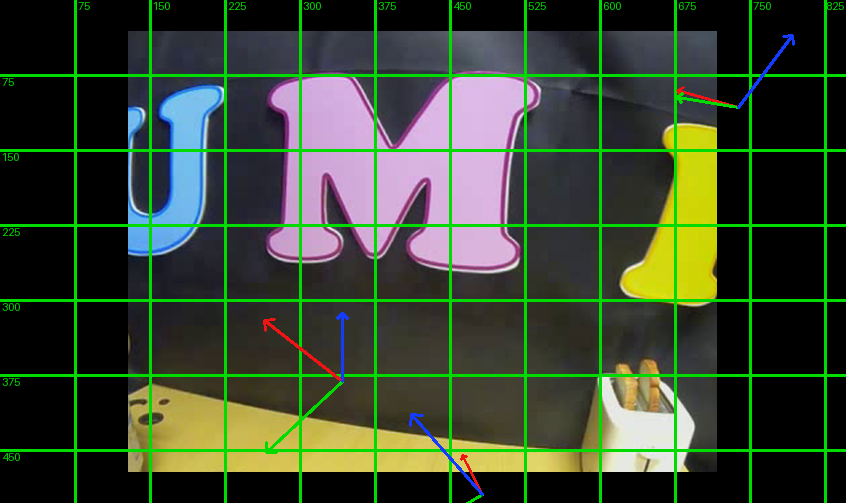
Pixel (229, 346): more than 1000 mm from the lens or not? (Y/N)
N
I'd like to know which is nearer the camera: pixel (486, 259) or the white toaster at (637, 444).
white toaster at (637, 444)
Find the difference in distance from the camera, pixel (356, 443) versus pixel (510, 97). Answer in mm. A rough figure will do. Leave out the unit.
119
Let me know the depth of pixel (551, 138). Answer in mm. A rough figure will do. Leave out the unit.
516
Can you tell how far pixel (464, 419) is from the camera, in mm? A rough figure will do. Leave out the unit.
628
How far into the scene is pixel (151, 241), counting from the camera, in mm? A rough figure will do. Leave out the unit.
624
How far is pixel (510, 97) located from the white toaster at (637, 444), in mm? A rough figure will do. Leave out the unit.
510
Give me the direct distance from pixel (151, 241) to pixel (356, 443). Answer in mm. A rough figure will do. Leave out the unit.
522
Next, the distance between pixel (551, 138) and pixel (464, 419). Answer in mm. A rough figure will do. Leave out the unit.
491
